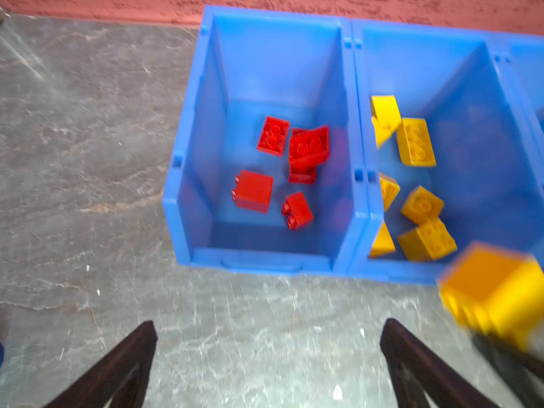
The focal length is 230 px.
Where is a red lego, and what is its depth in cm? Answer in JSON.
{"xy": [251, 193], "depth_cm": 25.4}
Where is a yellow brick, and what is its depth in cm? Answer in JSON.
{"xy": [414, 143], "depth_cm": 29.8}
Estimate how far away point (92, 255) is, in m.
0.259
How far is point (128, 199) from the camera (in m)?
0.282
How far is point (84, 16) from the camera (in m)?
0.403
